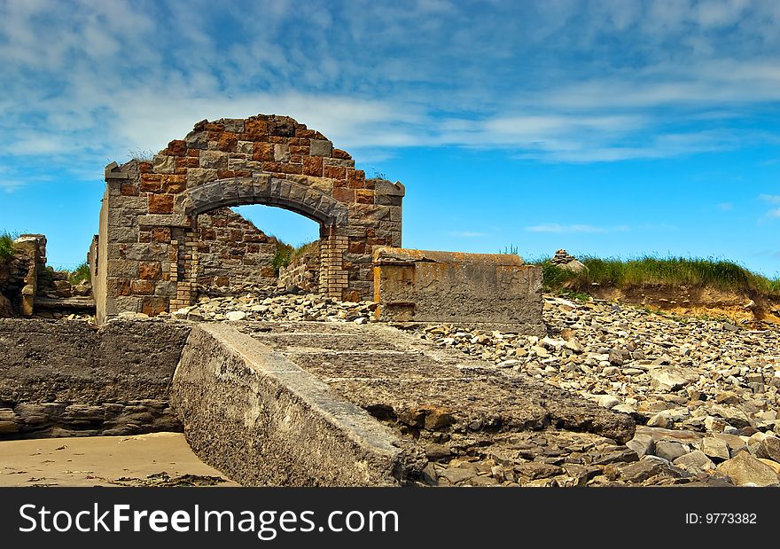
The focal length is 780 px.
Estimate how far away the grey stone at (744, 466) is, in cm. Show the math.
Opposite edges: (732, 457), (776, 485)
Actual size ≈ 30.1 cm
Size in the image = √((776 − 732)² + (485 − 457)²) = 52 px
Depth = focal length × actual size / size in the image = 780 × 30.1 / 52 = 451.5 cm
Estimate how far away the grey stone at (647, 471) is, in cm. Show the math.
Opposite edges: (620, 480), (665, 460)
Actual size ≈ 27.0 cm
Size in the image = √((665 − 620)² + (480 − 460)²) = 49 px
Depth = focal length × actual size / size in the image = 780 × 27.0 / 49 = 429.8 cm
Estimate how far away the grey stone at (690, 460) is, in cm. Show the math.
Opposite edges: (672, 462), (712, 462)
Actual size ≈ 24.9 cm
Size in the image = 712 − 672 = 40 px
Depth = focal length × actual size / size in the image = 780 × 24.9 / 40 = 485.6 cm
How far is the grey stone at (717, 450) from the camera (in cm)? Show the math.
Opposite edges: (701, 449), (729, 449)
Actual size ≈ 18.1 cm
Size in the image = 729 − 701 = 28 px
Depth = focal length × actual size / size in the image = 780 × 18.1 / 28 = 504.2 cm
